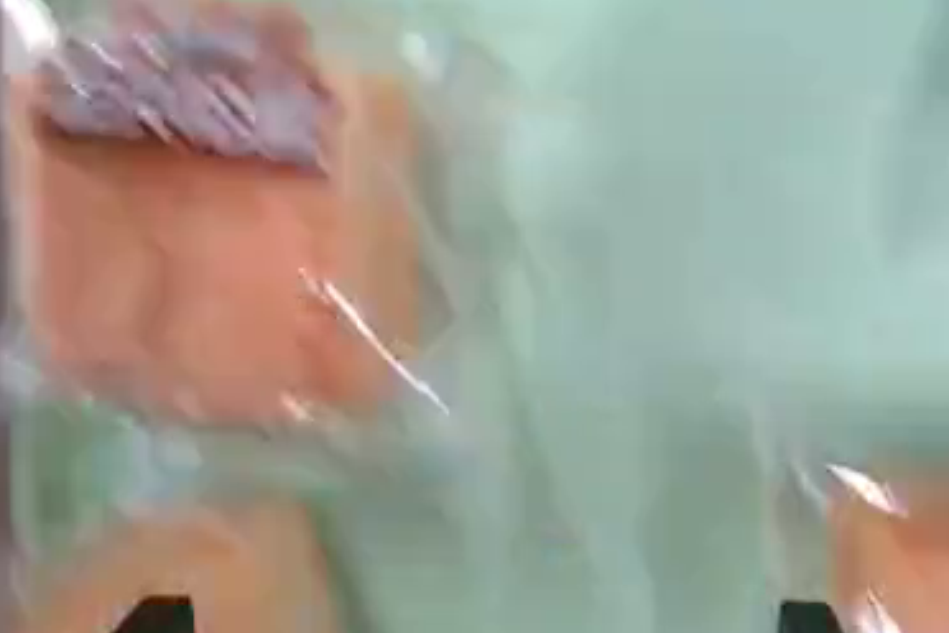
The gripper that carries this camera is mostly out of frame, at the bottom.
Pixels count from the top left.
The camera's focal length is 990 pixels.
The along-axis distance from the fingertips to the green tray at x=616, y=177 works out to 3.4 in.
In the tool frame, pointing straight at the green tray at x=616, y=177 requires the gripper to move up.
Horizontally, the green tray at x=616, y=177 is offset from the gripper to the right.
